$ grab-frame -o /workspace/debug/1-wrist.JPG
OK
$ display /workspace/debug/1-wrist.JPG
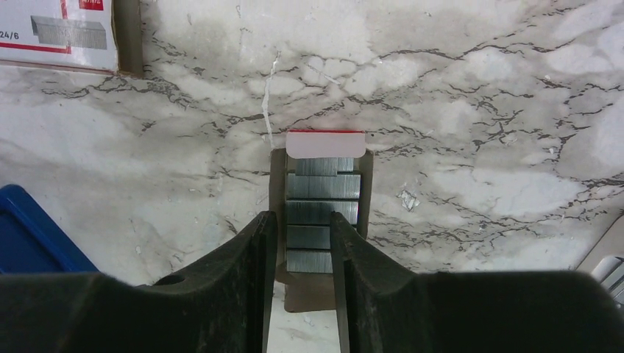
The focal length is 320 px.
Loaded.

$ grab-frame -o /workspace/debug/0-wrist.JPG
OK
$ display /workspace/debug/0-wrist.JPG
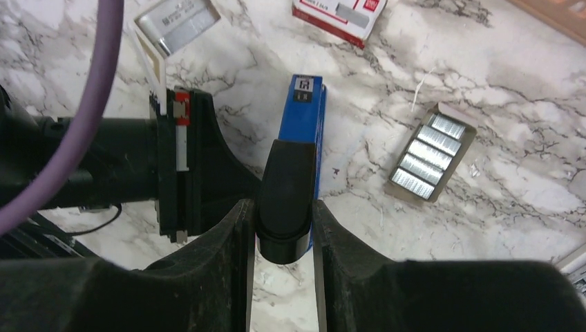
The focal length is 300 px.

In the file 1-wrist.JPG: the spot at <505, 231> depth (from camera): 16.6 centimetres
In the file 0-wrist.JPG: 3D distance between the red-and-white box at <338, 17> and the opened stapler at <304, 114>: 10.6 centimetres
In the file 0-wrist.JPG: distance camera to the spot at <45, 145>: 14.8 centimetres
